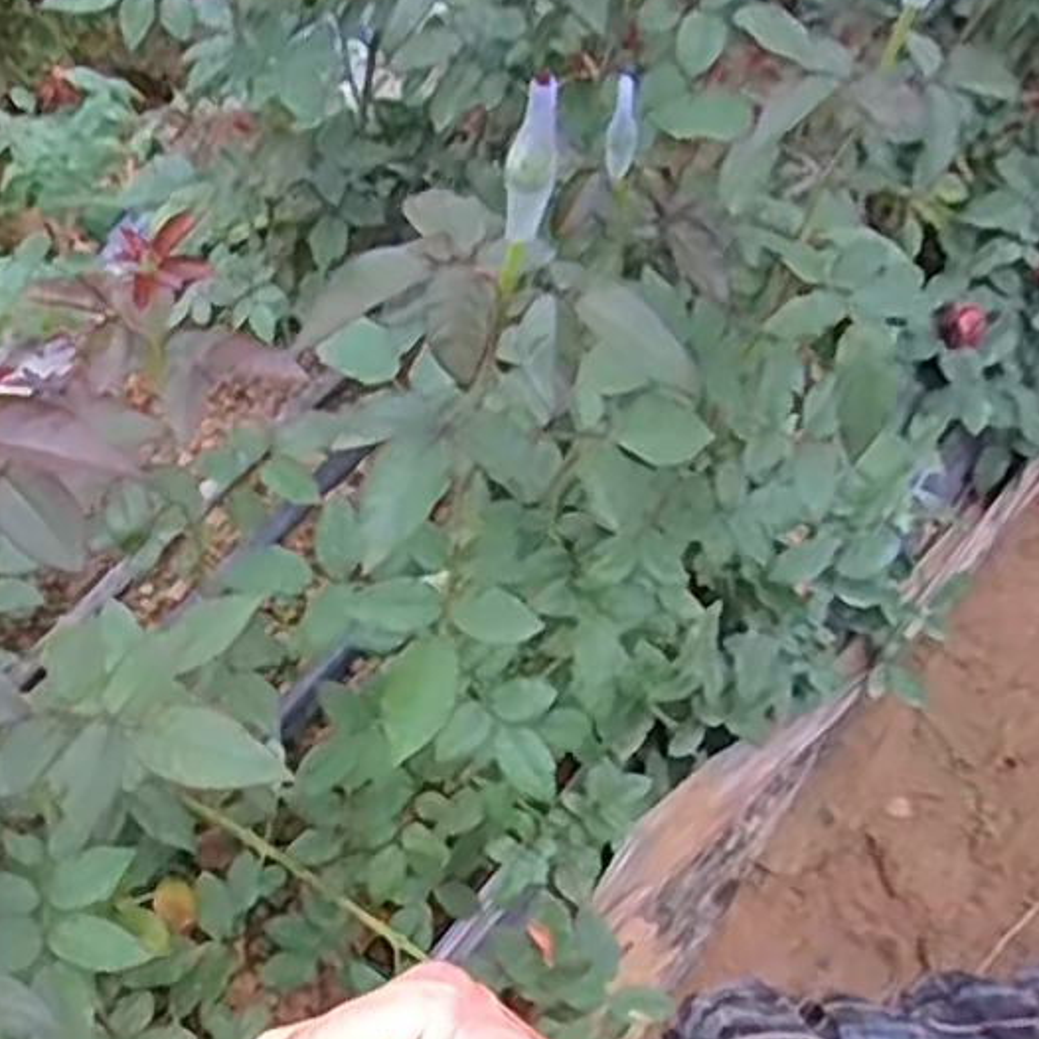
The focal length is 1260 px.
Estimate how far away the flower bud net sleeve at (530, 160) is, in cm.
41.2
